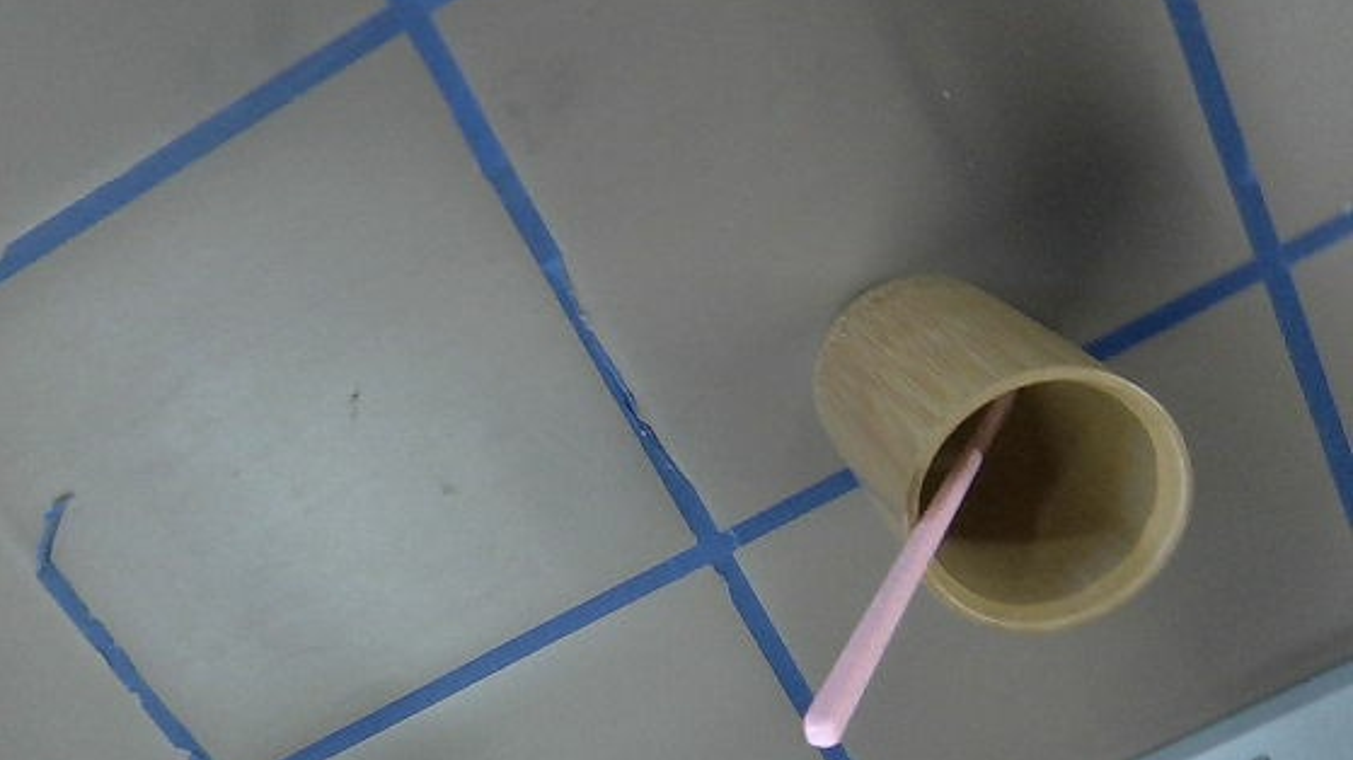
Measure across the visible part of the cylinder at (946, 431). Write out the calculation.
Actual span ≈ 14.0 cm
Opposite edges: (823, 349), (1155, 570)
Span in the image = √((1155 − 823)² + (570 − 349)²) = 399 px
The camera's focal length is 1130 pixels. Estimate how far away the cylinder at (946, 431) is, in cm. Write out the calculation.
Distance from the camera = focal length × actual span ÷ span in the image = 1130 × 14.0 ÷ 399 = 39.6 cm
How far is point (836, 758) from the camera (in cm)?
49.9
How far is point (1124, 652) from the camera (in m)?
0.483
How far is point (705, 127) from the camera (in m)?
0.406
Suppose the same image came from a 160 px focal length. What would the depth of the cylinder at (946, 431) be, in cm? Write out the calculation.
Distance from the camera = focal length × actual span ÷ span in the image = 160 × 14.0 ÷ 399 = 5.6 cm
